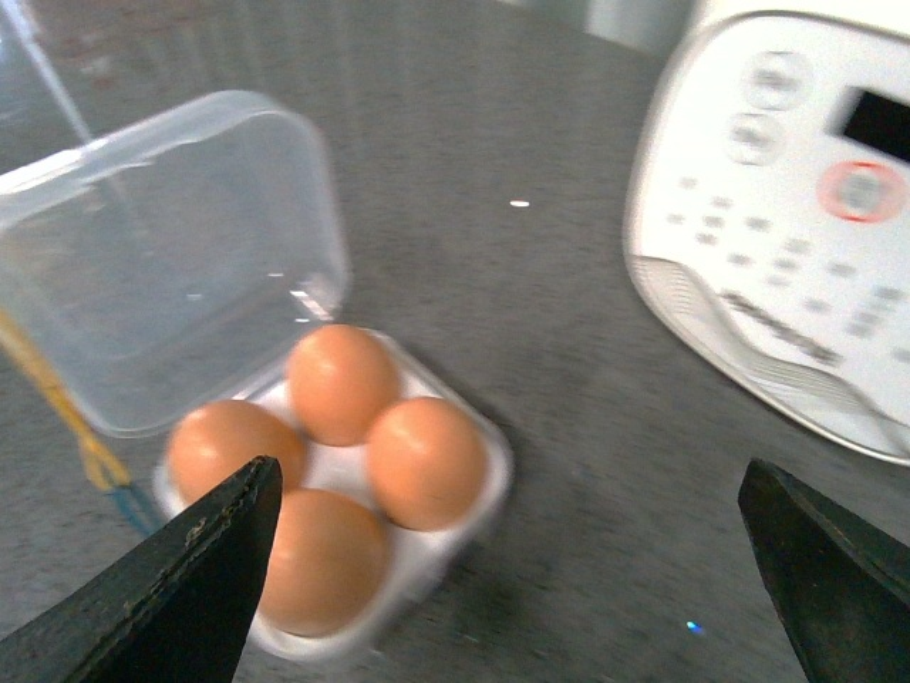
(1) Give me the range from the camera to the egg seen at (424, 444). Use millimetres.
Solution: 181 mm
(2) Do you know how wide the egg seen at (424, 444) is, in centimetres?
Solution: 4.0 cm
